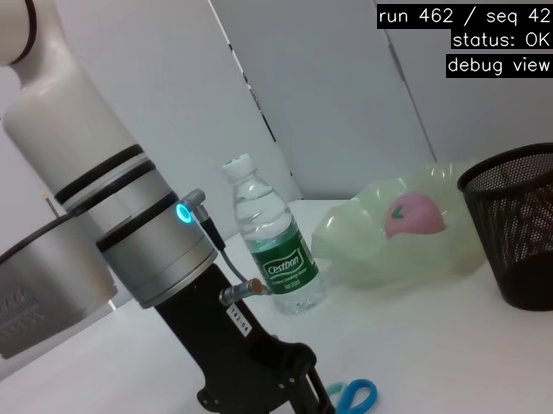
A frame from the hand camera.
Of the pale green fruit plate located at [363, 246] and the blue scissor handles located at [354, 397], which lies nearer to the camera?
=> the blue scissor handles
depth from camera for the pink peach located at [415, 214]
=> 22.7 inches
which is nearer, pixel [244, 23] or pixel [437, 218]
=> pixel [437, 218]
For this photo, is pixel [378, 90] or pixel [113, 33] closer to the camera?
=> pixel [378, 90]
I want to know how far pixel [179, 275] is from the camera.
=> 12.3 inches
